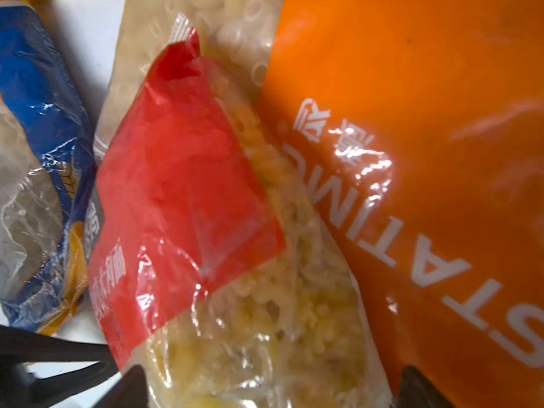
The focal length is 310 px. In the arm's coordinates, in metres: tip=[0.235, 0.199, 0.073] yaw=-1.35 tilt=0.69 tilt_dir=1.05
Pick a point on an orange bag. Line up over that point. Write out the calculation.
Orange bag: at (487, 103)
Where the gripper would land: (270, 380)
Gap right in the picture ≈ 0.056 m
Gap up in the picture ≈ 0.076 m
Picture right, in the arm's axes = (cos(yaw), sin(yaw)) = (cos(-1.35), sin(-1.35)) = (0.219, -0.976)
Picture up, in the arm's axes = (-sin(yaw), cos(yaw)) = (0.976, 0.219)
Move = gap right × picture right + gap up × picture up = 0.056 × (0.219, -0.976) + 0.076 × (0.976, 0.219) = (0.086, -0.038) m
Target = tip + move = (0.235, 0.199) + (0.086, -0.038) = (0.321, 0.161) m
Length of the move = √(0.086² + (-0.038)²) = 0.094 m
Lined up already (within 0.02 m)? 0.094 ≥ 0.02, so no
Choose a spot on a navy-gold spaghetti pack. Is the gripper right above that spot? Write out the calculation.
Navy-gold spaghetti pack: at (20, 120)
Where the gripper would land: (270, 380)
Gap right in the picture ≈ -0.214 m
Gap up in the picture ≈ 0.103 m
Picture right, in the arm's axes = (cos(yaw), sin(yaw)) = (cos(-1.35), sin(-1.35)) = (0.219, -0.976)
Picture up, in the arm's axes = (-sin(yaw), cos(yaw)) = (0.976, 0.219)
Move = gap right × picture right + gap up × picture up = -0.214 × (0.219, -0.976) + 0.103 × (0.976, 0.219) = (0.054, 0.231) m
Target = tip + move = (0.235, 0.199) + (0.054, 0.231) = (0.289, 0.430) m
Length of the move = √(0.054² + 0.231²) = 0.237 m
Lined up (within 0.02 m)? 0.237 ≥ 0.02, so no
